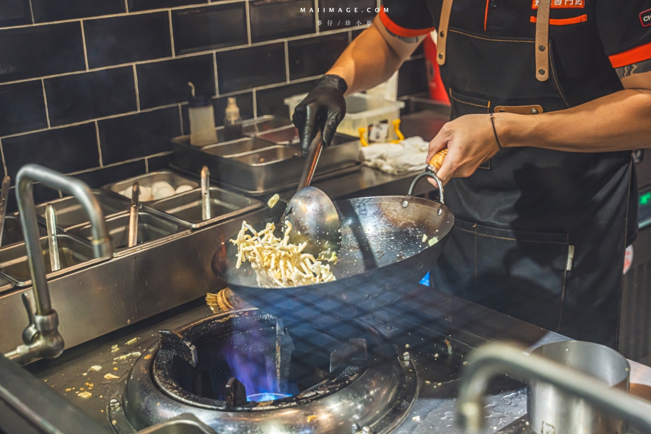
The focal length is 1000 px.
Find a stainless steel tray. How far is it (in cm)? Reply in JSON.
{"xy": [281, 188], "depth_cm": 215.2}
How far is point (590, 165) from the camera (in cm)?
189.4
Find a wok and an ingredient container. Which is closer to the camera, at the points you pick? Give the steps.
Wok: pixel (358, 260), depth: about 168.4 cm
Ingredient container: pixel (263, 161), depth: about 222.1 cm
Compare the depths: 168.4 < 222.1
Closer: wok
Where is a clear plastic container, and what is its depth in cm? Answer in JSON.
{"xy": [361, 114], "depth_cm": 250.3}
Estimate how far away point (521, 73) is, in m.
1.865
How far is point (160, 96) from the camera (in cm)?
228.9
